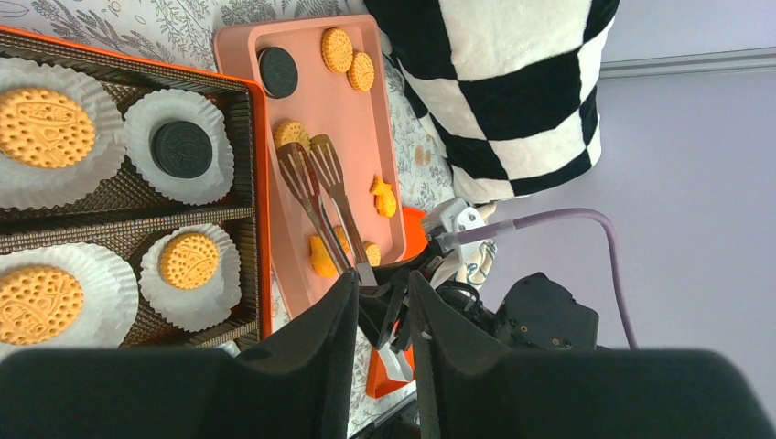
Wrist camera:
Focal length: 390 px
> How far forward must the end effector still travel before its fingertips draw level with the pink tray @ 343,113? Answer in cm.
33.3
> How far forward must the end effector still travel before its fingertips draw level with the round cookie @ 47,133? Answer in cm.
11.0
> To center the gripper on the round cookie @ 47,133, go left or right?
left
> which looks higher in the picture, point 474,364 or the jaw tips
The jaw tips
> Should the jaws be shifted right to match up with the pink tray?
No
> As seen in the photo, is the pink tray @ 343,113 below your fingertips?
No
